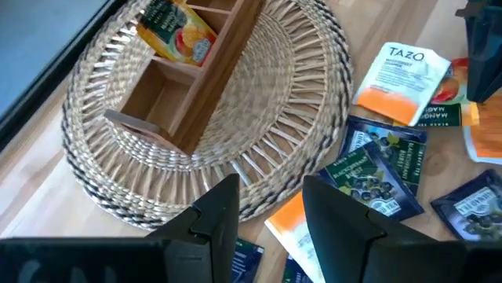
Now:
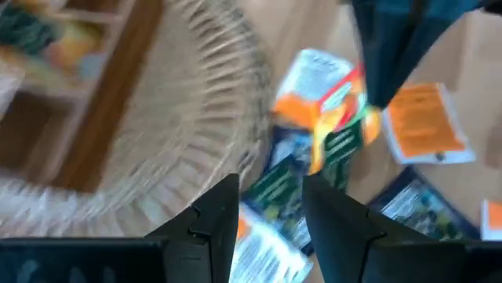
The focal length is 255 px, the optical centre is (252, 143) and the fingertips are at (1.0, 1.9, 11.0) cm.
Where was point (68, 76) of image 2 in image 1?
[185, 56]
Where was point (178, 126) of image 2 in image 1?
[267, 106]
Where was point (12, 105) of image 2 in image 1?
[147, 70]
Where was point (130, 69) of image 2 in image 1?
[231, 55]
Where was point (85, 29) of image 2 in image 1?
[200, 21]
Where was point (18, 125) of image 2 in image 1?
[148, 85]
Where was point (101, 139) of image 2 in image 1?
[207, 108]
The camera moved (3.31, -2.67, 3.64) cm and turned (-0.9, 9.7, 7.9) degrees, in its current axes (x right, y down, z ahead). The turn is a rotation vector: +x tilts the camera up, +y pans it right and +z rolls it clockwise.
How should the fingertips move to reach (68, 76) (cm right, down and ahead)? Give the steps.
Same point in image 1: (185, 56)
Lens distortion: small
Corrected for the turn = (185, 56) rotated by (0.9, -9.7, -7.9) degrees = (123, 59)
Disparity in x = 123 - 68 = 55 px
Pixels from centre = 123 - 252 = -129 px
Depth = (focal length * move right - pixels from centre * move ahead) / disparity = (255 * 3.31 - (-129) * 3.64) / 55 = (844.05 - (-469.56)) / 55 = 1313.61 / 55 = 23.9 cm
Right of the camera ≈ -17.5 cm
Down from the camera ≈ -6.3 cm
Offset = (right, down, depth) - fingertips = (-17.5, -6.3, 23.9) - (1.0, 1.9, 11.0) = (-18.5, -8.2, 12.9) cm
Between the fingers? no
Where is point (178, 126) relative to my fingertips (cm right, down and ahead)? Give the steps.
Same point in image 1: (267, 106)
Lens distortion: small
Corrected for the turn = (267, 106) rotated by (0.9, -9.7, -7.9) degrees = (218, 103)
Disparity in x = 218 - 178 = 40 px
Pixels from centre = 218 - 252 = -34 px
Depth = (focal length * move right - pixels from centre * move ahead) / disparity = (255 * 3.31 - (-34) * 3.64) / 40 = (844.05 - (-123.76)) / 40 = 967.81 / 40 = 24.2 cm
Right of the camera = (x - centre x) * depth / focal length = (178 - 252) * 24.2 / 255 = -7.0 cm
Down from the camera = (y - centre y) * depth / focal length = (126 - 143) * 24.2 / 255 = -1.6 cm
Offset = (right, down, depth) - fingertips = (-7.0, -1.6, 24.2) - (1.0, 1.9, 11.0) = (-8.0, -3.5, 13.2) cm
Between the fingers? no
